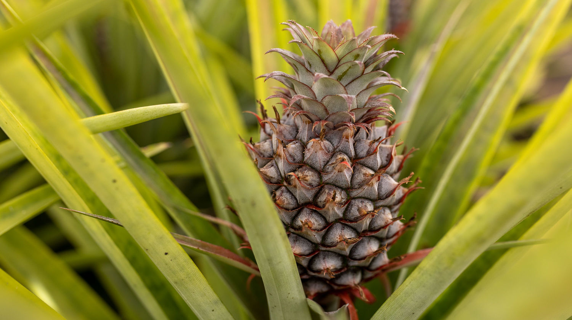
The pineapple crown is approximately 0.092 meters in width.
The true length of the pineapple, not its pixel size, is 0.171 meters.
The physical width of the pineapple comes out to 0.100 meters.
